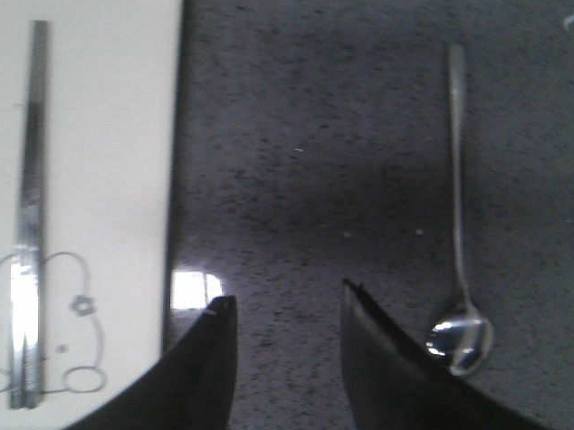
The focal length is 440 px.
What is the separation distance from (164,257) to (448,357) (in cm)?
16.3

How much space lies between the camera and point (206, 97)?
229 millimetres

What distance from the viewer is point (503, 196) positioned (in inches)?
9.71

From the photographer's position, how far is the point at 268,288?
0.24 metres

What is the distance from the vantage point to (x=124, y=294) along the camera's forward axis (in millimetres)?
229

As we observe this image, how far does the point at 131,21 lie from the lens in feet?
0.73

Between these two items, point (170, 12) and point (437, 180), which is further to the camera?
point (437, 180)

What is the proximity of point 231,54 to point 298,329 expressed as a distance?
0.15 meters

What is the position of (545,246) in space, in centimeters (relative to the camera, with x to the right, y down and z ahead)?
(14.3, 1.7, 25.1)

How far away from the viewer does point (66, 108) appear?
22.2 centimetres

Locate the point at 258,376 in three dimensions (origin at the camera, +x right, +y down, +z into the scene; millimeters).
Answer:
(-15, 86, 241)

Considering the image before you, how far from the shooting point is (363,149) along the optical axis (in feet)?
0.78

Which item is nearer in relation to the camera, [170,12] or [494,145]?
[170,12]

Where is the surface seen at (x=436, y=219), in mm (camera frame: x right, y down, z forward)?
(81, 2, 244)

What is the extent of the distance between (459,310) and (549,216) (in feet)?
0.24

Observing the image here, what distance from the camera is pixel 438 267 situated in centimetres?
24.6

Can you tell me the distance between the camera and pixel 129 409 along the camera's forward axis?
0.221 ft

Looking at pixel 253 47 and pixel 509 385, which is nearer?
pixel 253 47

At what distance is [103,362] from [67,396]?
25 mm

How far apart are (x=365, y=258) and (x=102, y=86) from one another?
16.2cm

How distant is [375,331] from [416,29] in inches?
7.76
